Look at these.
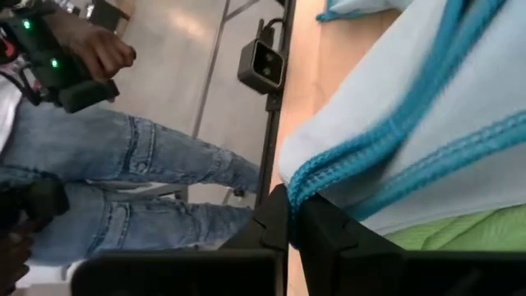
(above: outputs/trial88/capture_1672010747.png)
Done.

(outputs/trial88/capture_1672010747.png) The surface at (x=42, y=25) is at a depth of 14.1 inches.
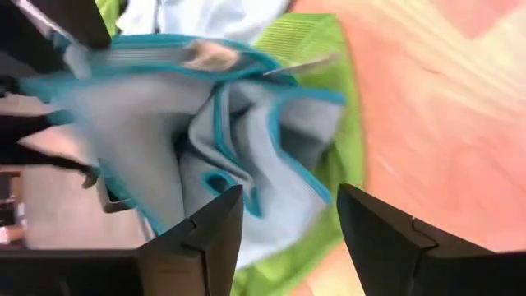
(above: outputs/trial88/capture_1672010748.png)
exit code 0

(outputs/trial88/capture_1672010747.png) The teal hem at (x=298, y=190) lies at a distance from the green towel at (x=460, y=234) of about 5.1 inches.
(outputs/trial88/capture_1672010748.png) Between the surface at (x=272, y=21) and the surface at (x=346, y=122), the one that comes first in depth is the surface at (x=346, y=122).
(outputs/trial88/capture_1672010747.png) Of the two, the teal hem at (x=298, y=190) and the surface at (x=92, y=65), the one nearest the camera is the teal hem at (x=298, y=190).
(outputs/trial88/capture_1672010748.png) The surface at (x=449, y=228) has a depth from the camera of 6.1 inches.
